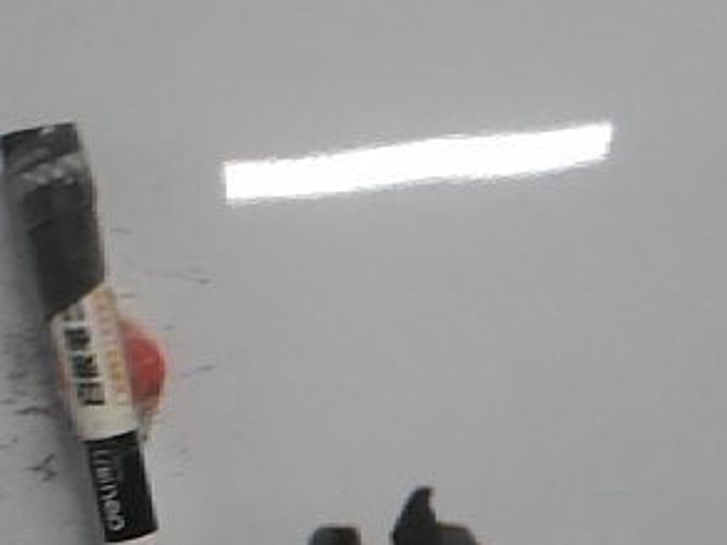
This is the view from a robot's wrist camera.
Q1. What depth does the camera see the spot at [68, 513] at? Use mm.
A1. About 340 millimeters

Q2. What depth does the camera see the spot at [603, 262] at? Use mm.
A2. About 363 millimeters

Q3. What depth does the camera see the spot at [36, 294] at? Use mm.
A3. About 337 millimeters

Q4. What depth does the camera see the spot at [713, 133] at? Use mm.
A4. About 367 millimeters

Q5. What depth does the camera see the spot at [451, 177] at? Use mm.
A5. About 354 millimeters

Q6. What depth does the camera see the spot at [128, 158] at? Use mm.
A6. About 340 millimeters

